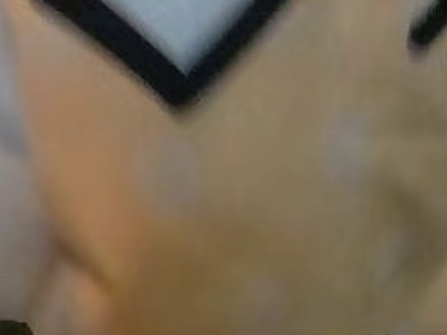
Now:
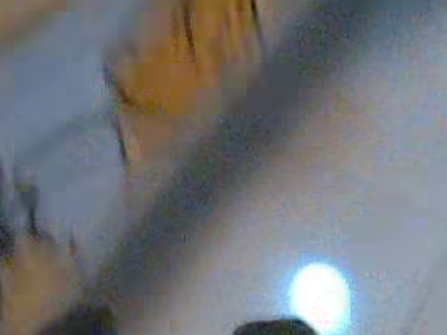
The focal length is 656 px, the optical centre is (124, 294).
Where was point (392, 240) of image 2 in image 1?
out of view
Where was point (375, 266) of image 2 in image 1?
out of view
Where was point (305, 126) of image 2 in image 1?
out of view
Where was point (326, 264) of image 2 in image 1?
out of view
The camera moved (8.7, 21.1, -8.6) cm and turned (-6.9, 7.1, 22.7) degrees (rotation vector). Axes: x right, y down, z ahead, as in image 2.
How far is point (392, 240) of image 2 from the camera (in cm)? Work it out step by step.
In image 1: out of view, so can't triangulate
Estimated depth ≈ 70.2 cm
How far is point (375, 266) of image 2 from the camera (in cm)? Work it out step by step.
In image 1: out of view, so can't triangulate
Estimated depth ≈ 68.7 cm
